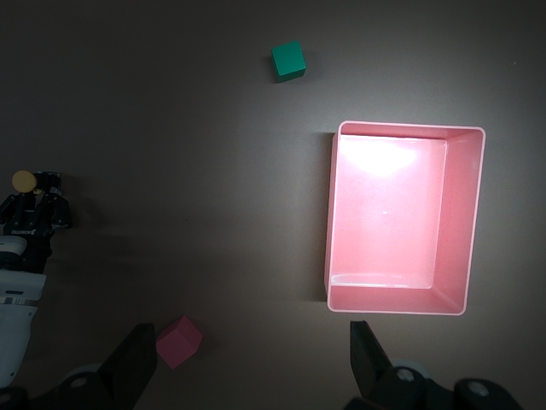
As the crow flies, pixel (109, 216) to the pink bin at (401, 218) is 57.5 cm.
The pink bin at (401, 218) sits 64.8 cm from the camera.
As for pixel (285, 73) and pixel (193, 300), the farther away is pixel (193, 300).
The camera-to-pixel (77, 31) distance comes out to 60.4 cm.
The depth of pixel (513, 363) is 68.7 cm.
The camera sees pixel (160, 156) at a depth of 63.3 cm.
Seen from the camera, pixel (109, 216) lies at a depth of 64.7 cm.
